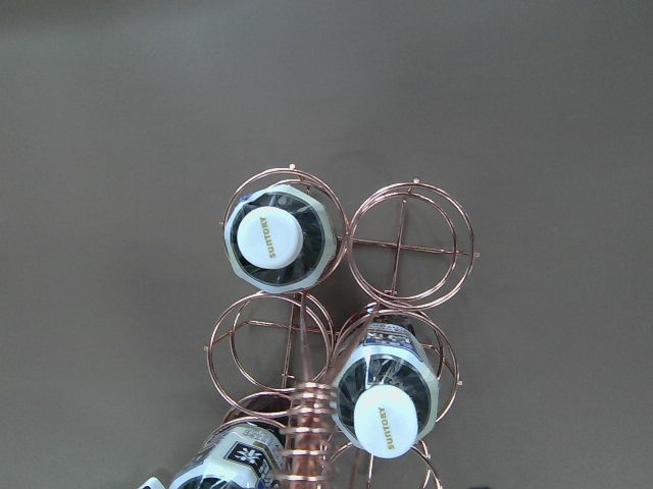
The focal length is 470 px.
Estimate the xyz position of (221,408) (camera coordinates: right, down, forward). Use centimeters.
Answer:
(-9.7, 14.8, 43.7)

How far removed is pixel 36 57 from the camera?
0.440m

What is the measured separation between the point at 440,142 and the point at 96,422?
1.341 ft

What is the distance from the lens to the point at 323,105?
0.429 meters

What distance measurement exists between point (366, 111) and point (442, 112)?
0.067 metres

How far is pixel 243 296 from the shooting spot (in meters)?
0.436

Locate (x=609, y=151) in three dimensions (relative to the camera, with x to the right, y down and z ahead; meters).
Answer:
(0.250, -0.085, 0.418)

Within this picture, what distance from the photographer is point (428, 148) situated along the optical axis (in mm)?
426

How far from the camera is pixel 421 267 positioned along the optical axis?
0.428 m

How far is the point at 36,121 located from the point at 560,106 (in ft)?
1.568

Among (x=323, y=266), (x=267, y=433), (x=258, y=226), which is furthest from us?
(x=267, y=433)

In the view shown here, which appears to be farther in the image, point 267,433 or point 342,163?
point 342,163

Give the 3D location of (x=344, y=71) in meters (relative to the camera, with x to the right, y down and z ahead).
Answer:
(0.016, -0.159, 0.428)

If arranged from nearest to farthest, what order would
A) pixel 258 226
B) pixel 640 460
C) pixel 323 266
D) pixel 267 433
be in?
pixel 258 226 → pixel 323 266 → pixel 267 433 → pixel 640 460

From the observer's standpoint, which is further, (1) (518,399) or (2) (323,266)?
(1) (518,399)

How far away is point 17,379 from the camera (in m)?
0.445

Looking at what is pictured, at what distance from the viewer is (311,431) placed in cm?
27.8

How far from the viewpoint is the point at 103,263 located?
440mm

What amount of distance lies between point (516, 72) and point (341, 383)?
1.051 feet

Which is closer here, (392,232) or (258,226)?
(258,226)

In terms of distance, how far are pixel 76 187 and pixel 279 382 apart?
0.854 ft

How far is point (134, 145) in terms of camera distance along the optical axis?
0.437 meters

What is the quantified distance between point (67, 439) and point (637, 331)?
20.84 inches
